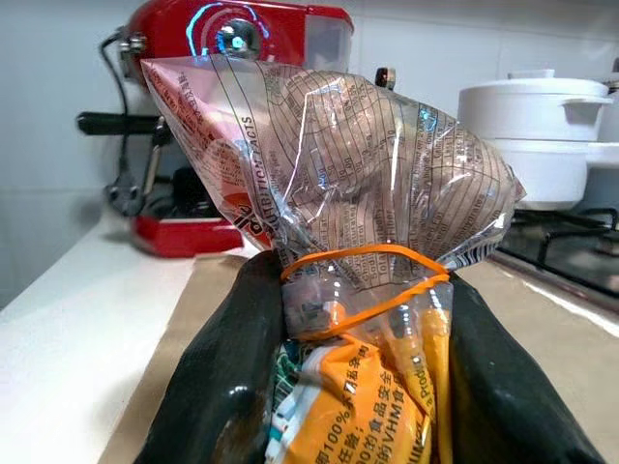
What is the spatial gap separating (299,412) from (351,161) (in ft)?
0.163

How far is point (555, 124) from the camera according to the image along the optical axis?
1.593 ft

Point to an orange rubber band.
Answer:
(375, 249)

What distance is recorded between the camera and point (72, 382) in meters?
0.214

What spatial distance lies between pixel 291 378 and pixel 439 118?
0.066m

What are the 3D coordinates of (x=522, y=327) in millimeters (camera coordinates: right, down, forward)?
(157, 71, 293)

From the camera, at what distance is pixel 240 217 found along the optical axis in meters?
0.088

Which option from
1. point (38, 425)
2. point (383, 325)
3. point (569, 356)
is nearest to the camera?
point (383, 325)

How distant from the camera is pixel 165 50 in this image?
14.77 inches

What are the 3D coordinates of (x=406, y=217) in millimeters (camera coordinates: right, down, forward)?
(20, -3, 82)

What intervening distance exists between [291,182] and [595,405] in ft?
0.758

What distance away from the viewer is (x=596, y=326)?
0.304 meters

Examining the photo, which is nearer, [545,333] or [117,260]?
[545,333]

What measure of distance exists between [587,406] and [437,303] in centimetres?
20.7

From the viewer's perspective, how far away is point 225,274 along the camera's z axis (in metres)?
0.365

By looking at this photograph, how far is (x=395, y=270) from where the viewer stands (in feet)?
0.243

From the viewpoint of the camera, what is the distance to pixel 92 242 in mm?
442

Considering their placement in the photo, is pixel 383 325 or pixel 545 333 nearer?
pixel 383 325
